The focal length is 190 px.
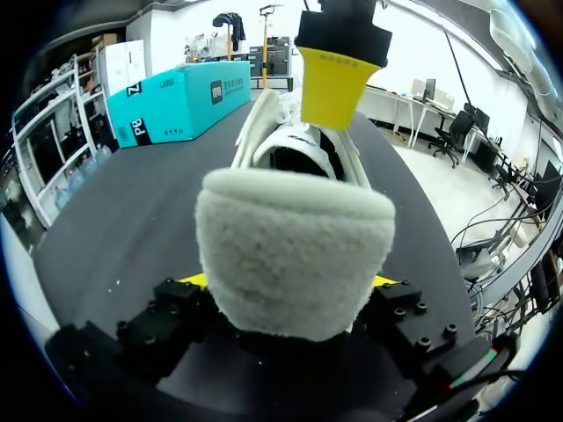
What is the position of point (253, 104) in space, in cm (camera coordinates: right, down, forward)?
(-10.5, -33.4, 53.5)

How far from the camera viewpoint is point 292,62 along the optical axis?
2224 millimetres

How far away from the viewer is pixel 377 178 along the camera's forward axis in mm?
237

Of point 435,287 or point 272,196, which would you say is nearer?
point 272,196

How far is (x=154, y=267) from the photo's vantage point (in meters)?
0.13

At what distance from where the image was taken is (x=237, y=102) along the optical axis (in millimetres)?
493

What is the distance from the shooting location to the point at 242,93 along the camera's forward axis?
0.51 metres

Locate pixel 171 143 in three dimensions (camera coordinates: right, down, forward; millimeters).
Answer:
(-240, -132, 321)

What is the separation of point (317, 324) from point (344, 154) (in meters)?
0.09

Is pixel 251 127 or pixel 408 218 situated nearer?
pixel 251 127

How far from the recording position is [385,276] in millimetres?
132

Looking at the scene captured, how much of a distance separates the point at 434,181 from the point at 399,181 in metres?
2.07

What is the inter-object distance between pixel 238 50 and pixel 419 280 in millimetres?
2928

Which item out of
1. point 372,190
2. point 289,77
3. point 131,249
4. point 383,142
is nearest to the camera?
point 131,249

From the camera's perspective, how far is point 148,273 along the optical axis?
0.12 m

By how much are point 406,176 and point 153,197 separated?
0.37m

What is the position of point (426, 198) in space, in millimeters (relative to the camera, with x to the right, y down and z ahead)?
(205, -12, 214)

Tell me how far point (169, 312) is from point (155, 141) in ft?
1.36

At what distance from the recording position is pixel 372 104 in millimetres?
2568

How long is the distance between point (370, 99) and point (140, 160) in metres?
3.30

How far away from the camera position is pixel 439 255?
143 millimetres

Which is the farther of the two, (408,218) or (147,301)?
(408,218)

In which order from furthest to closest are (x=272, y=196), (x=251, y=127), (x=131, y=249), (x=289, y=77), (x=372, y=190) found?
(x=289, y=77) → (x=372, y=190) → (x=131, y=249) → (x=251, y=127) → (x=272, y=196)
